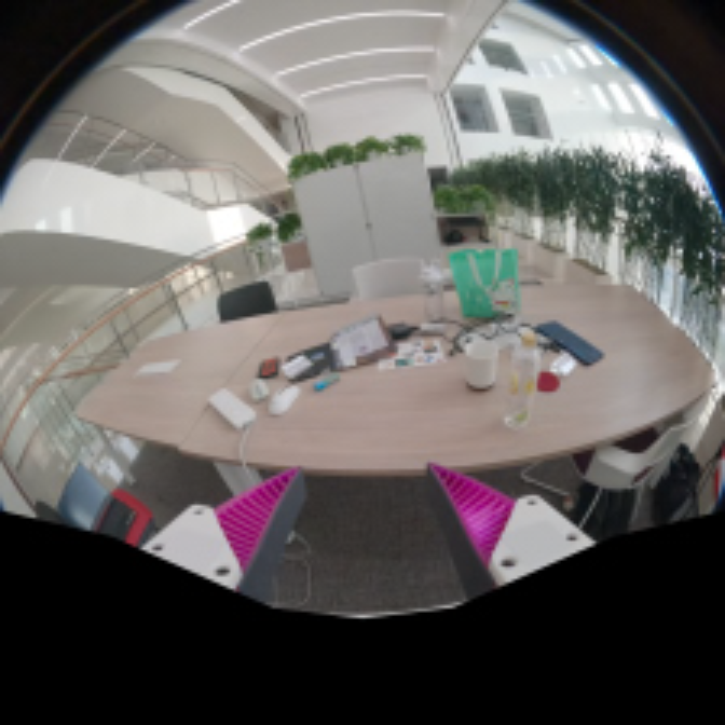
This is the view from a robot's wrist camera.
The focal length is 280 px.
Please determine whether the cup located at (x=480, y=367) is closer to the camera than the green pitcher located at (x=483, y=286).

Yes.

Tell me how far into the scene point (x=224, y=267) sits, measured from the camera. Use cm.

Roughly 460.0 cm.

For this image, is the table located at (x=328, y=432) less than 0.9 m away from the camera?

Yes.

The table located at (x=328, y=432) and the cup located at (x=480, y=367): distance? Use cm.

Around 40.5 cm.

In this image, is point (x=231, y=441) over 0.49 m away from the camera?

Yes.

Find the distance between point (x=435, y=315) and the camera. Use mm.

1036 mm or so.

